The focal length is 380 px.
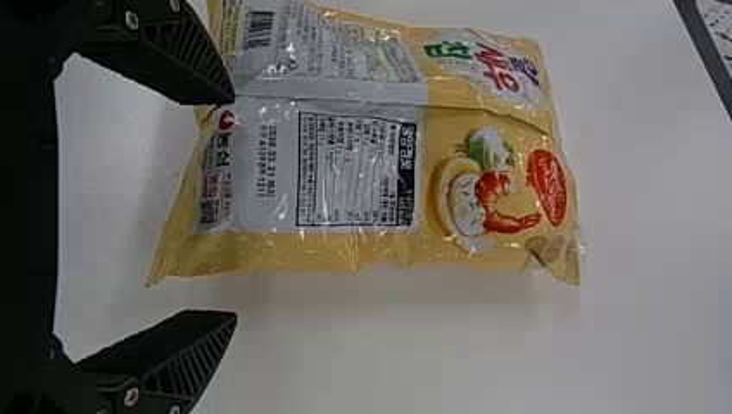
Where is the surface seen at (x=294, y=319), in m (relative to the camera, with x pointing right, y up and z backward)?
(-0.042, -0.063, -0.204)

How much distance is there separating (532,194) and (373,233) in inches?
3.60

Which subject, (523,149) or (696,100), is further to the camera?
(696,100)

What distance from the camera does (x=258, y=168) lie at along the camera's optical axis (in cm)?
17.6

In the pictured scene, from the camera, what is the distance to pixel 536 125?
0.222 m

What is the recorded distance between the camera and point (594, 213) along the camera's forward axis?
291 mm

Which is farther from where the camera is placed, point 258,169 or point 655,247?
point 655,247

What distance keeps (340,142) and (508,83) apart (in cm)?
11.3

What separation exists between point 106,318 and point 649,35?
21.32 inches

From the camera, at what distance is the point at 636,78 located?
1.214ft

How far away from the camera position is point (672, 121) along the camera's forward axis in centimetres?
35.9

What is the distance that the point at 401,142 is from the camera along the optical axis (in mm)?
199

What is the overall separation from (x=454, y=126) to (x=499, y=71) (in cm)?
5.8

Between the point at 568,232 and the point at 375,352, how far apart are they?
0.436 ft

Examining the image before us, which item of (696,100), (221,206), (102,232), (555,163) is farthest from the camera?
(696,100)

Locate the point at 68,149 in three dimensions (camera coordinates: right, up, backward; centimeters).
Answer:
(-16.9, 3.1, -20.6)

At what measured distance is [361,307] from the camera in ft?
0.711

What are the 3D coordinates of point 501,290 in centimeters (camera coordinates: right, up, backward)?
(8.5, -5.6, -24.4)

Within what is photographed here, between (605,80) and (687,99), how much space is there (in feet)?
0.333

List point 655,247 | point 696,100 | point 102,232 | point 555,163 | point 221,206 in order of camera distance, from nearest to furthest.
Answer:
1. point 221,206
2. point 102,232
3. point 555,163
4. point 655,247
5. point 696,100

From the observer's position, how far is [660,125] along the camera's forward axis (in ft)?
1.156

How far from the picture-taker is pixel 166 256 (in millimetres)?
168

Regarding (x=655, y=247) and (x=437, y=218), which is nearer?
(x=437, y=218)
